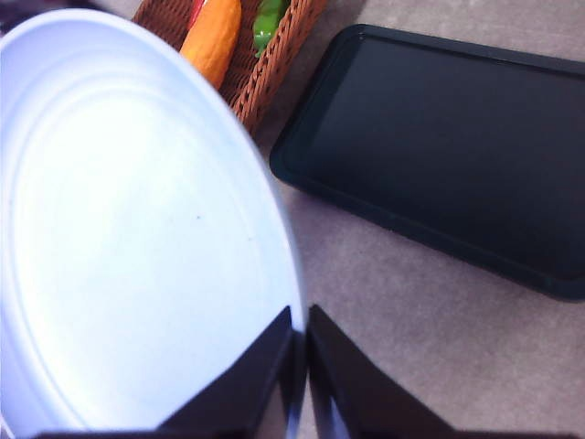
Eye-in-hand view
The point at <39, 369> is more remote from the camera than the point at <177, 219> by 0.043 m.
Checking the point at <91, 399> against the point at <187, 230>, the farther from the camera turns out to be the point at <91, 399>.
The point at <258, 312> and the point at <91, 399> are 0.107 m apart.
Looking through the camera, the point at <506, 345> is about 0.260 m away.
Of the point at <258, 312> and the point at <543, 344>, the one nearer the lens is the point at <258, 312>.
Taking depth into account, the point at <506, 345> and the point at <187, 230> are 0.215 m apart.
